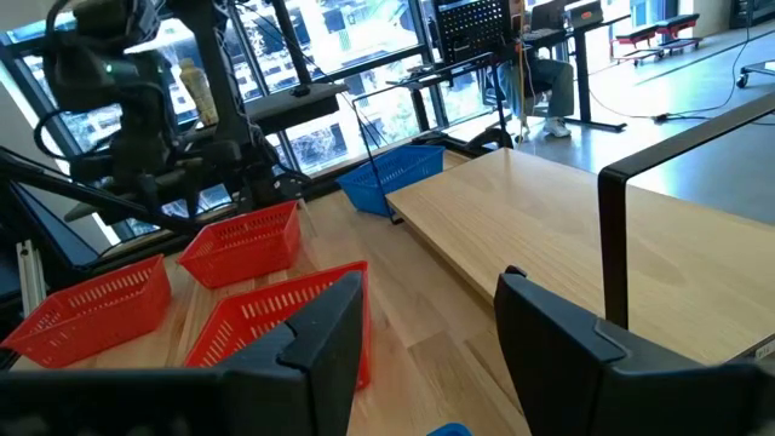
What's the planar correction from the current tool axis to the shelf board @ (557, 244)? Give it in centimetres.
13.0 cm right / 8.3 cm down.
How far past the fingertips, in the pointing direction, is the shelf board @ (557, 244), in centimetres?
21.4 cm.
